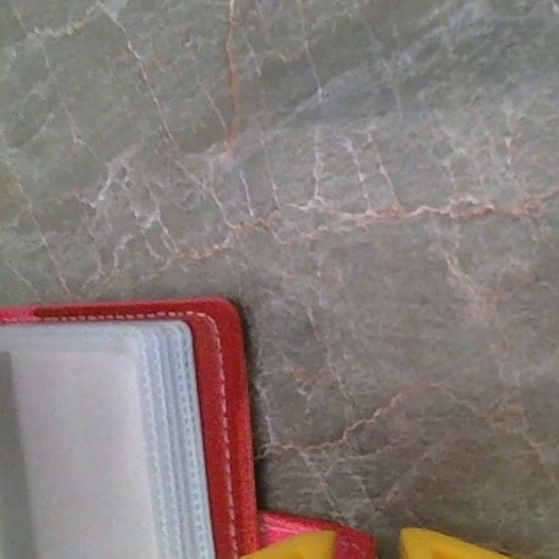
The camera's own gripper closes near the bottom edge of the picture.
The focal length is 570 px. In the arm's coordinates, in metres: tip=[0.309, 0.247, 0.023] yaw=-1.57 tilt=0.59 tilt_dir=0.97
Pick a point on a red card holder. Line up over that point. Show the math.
Red card holder: at (212, 317)
Where the gripper would land: (380, 542)
Offset right in the image ≈ -0.032 m
Offset up in the image ≈ 0.038 m
Image right, in the arm's axes = (cos(yaw), sin(yaw)) = (cos(-1.57), sin(-1.57)) = (0.001, -1.000)
Image up, in the arm's axes = (-sin(yaw), cos(yaw)) = (1.000, 0.001)
Move = offset right × image right + offset up × image up = -0.032 × (0.001, -1.000) + 0.038 × (1.000, 0.001) = (0.038, 0.032) m
Goal = tip + move = (0.309, 0.247) + (0.038, 0.032) = (0.347, 0.279) m
Length of the move = √(0.038² + 0.032²) = 0.050 m
Lined up already (within 0.02 m)? 0.050 ≥ 0.02, so no
